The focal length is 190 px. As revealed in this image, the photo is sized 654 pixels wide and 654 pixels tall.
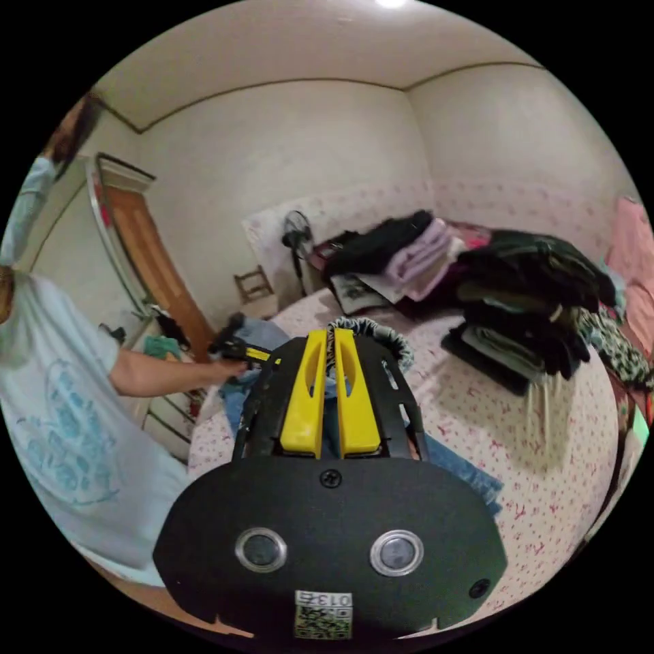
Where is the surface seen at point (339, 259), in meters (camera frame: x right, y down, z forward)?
(0.038, -0.267, 0.659)

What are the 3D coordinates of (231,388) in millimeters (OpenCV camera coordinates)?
(-324, 183, 572)

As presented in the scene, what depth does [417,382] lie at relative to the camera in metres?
0.477

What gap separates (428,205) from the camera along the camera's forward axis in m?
2.333

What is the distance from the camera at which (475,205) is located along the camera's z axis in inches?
69.13

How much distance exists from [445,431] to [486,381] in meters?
0.192

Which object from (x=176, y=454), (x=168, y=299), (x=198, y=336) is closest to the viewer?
(x=176, y=454)

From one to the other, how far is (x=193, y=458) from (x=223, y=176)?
241.1 centimetres

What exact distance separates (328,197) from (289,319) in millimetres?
1844

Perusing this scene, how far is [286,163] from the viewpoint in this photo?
1601 mm

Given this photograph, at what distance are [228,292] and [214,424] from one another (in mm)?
1933

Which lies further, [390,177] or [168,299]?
[390,177]

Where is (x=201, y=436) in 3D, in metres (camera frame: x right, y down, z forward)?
(-0.424, 0.340, 0.497)

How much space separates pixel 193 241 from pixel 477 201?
354.6 centimetres

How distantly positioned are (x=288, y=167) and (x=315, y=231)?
2.760 feet

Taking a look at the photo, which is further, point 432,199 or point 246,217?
point 432,199

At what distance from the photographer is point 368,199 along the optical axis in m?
2.076

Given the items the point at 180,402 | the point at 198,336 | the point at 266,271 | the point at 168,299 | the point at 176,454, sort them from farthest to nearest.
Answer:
the point at 266,271 > the point at 198,336 > the point at 168,299 > the point at 180,402 > the point at 176,454

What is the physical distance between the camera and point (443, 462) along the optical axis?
0.270 meters

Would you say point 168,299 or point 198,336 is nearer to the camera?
point 168,299

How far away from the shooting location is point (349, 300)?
75.4cm

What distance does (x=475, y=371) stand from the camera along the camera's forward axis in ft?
1.431

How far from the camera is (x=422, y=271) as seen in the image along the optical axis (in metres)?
0.562
